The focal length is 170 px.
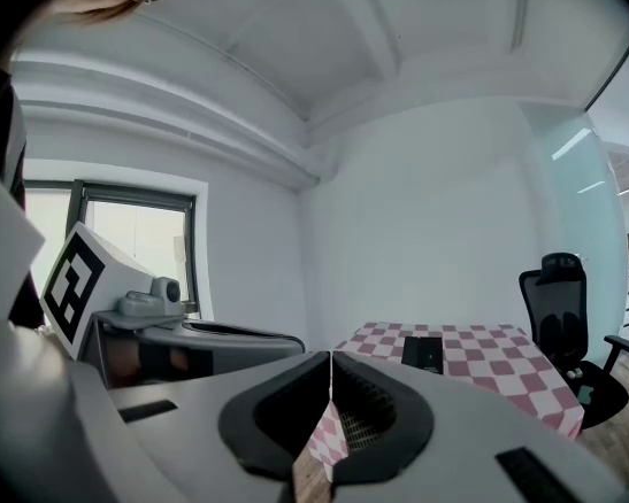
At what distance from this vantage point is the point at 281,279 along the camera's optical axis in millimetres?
1689

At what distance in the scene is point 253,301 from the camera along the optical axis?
1.398 m

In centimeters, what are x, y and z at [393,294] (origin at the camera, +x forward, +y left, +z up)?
(137.6, -68.4, -37.1)

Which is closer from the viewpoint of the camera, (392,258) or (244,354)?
(244,354)

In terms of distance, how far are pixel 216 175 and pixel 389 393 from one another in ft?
5.139

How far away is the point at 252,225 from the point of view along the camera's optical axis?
1.483 metres

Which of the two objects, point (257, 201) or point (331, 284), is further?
point (331, 284)

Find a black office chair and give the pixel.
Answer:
[565,315]

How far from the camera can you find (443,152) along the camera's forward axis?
1.126 m

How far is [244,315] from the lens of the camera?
4.285 feet

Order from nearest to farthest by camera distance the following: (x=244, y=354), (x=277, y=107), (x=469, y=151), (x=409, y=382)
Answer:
(x=409, y=382), (x=244, y=354), (x=469, y=151), (x=277, y=107)

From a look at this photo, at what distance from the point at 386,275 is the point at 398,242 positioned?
29.7 cm

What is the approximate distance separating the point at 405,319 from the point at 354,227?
0.953 meters

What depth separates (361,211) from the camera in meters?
1.560

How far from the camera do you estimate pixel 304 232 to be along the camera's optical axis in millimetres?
1952

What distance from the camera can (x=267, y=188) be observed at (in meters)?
1.667

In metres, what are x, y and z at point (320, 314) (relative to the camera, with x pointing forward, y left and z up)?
(1.824, -0.057, -0.686)

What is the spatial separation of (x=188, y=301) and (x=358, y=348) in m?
1.333
